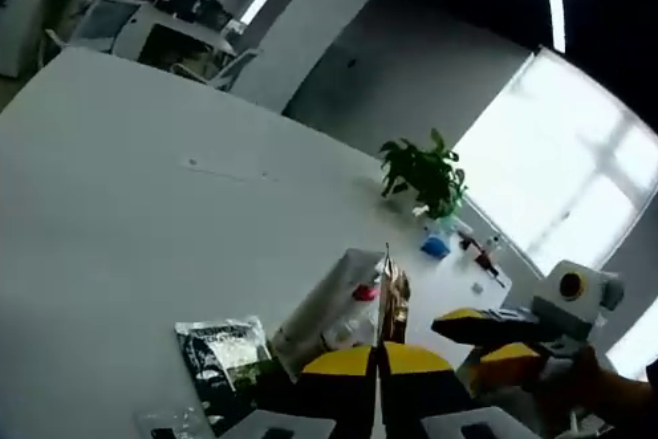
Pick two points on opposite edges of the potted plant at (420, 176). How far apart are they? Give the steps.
Physical size ≈ 33.5 cm
Edges: (411, 143), (433, 220)
Size in the image = sqrt((433 - 411)^2 + (220 - 143)^2) = 80 px
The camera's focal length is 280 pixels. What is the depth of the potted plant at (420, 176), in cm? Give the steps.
Distance = focal length * physical size / size in the image = 280 * 33.5 / 80 = 117.2 cm
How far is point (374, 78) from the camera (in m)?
3.15
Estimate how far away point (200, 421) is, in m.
0.18
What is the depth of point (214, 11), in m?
2.46
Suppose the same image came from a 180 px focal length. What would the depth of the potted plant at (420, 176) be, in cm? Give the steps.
Distance = focal length * physical size / size in the image = 180 * 33.5 / 80 = 75.4 cm
